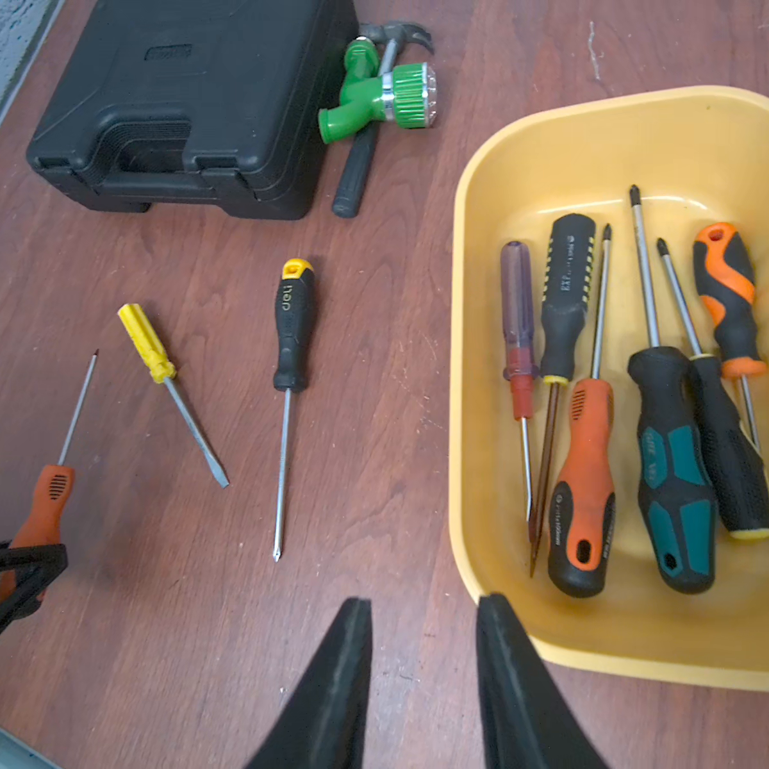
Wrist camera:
For a person facing the camera, which one is on their right, the orange screwdriver seen at (49, 492) or the hammer seen at (359, 167)?
(A) the orange screwdriver
(B) the hammer
A

If you cut the photo vertically between the orange screwdriver seen at (49, 492) and the hammer seen at (359, 167), would the hammer seen at (359, 167) be on the left-hand piece?
(A) no
(B) yes
A

